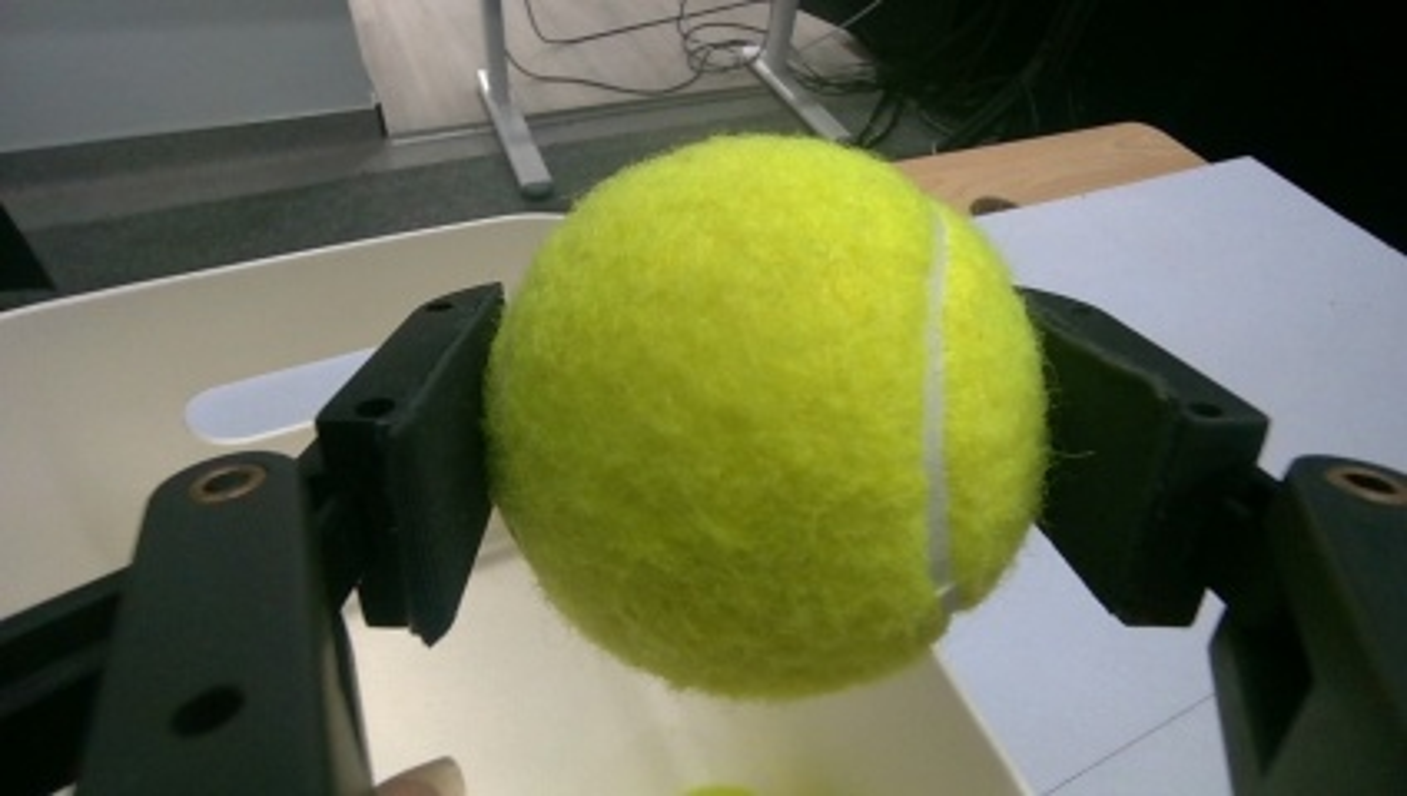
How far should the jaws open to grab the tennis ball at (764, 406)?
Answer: 6.8 cm
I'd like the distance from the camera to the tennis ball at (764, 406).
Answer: 7.1 cm
